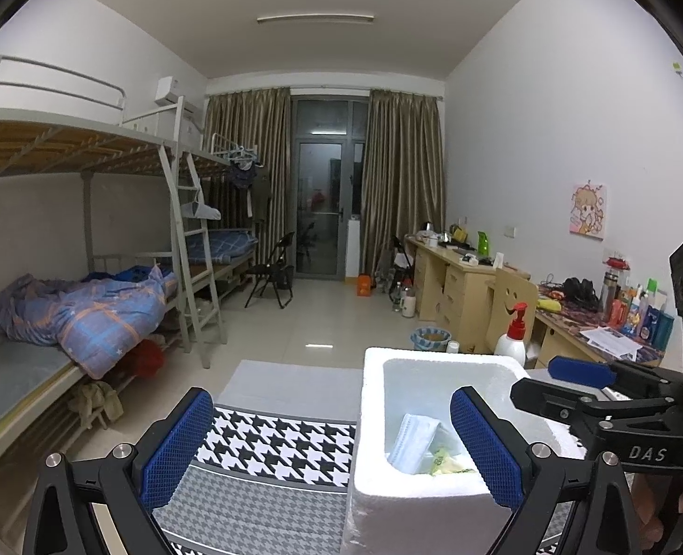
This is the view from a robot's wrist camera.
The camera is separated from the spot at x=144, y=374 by 4.4 feet.
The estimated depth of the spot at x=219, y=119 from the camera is 11.0 feet.
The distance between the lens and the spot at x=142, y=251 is 8.0 feet.
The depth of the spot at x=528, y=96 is 5.1 feet.
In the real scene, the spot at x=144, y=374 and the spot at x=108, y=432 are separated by 1.5 feet, point to point.
